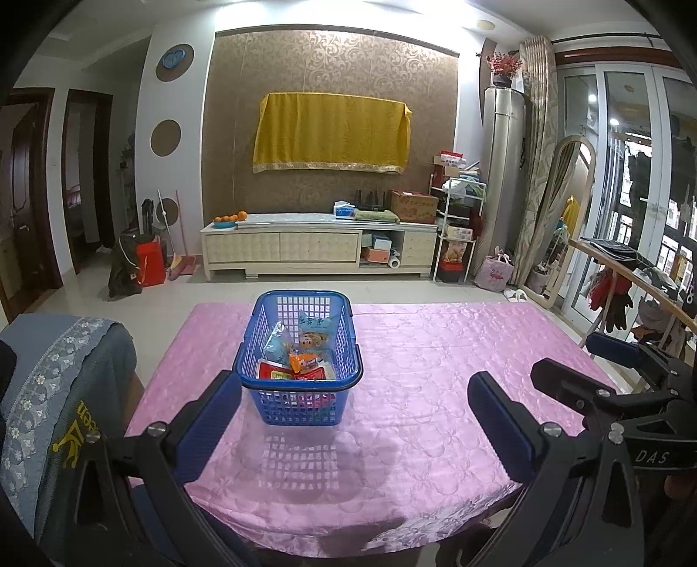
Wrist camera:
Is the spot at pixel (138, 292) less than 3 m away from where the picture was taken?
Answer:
Yes
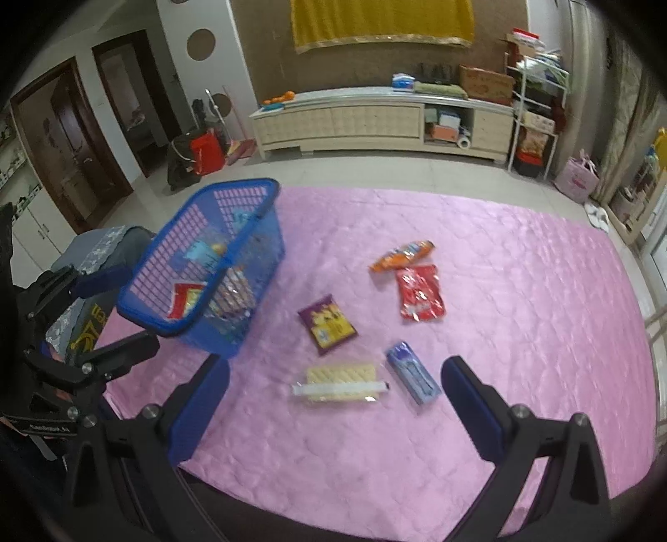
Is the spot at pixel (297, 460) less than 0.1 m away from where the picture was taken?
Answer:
No
